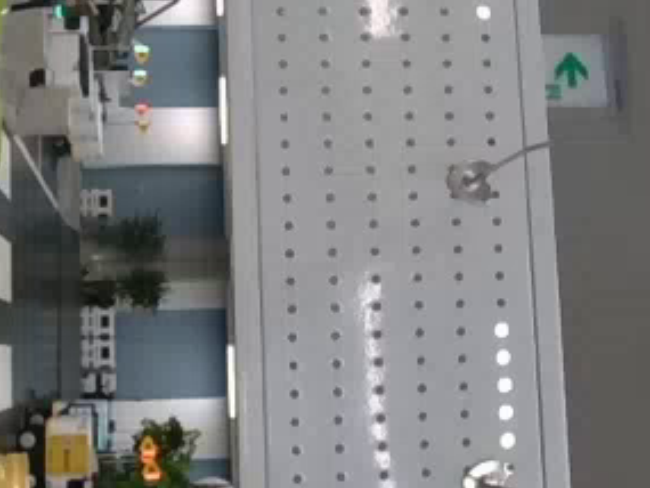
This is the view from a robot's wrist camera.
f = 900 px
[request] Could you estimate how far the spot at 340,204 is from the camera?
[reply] 52.6 cm.
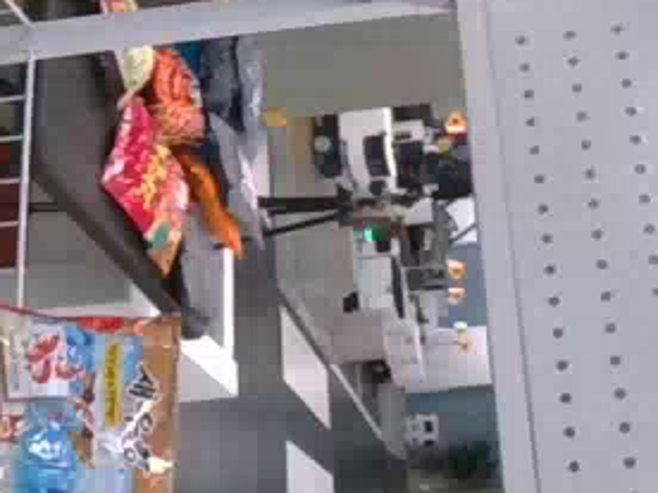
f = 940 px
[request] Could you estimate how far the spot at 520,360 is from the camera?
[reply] 44.2 cm.
